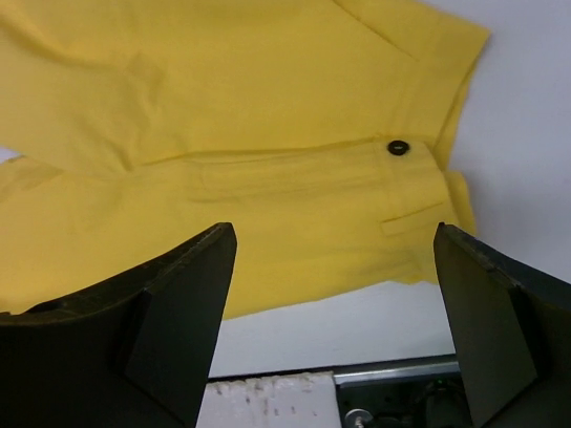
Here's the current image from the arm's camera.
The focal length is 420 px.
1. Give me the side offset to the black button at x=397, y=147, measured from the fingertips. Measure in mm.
I'd say 53 mm right.
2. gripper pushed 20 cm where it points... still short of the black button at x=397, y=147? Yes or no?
No
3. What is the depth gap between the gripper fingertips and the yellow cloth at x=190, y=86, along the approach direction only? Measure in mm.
That'd be 227 mm.
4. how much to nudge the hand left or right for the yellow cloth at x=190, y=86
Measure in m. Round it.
Best guess: 0.13 m left.
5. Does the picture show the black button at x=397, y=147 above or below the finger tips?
The black button at x=397, y=147 appears above the finger tips in the picture.
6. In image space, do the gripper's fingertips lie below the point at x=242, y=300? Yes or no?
No.
